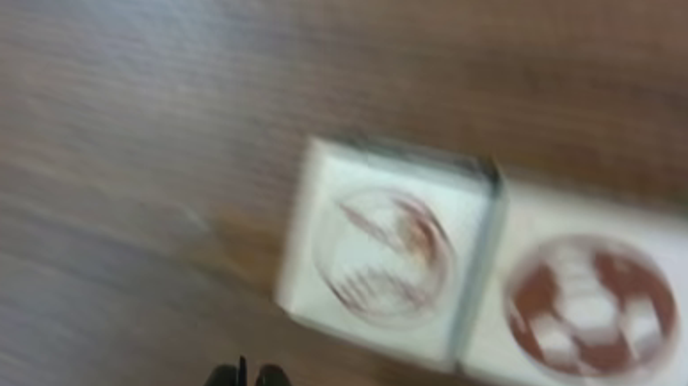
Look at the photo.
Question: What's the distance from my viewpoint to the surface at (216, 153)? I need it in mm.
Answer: Roughly 130 mm from the viewpoint.

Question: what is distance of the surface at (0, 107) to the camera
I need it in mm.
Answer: 141 mm from the camera.

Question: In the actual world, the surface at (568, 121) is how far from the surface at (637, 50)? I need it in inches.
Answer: About 0.6 in apart.

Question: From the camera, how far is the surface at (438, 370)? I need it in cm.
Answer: Around 12.8 cm.

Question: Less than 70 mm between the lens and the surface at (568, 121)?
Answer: no

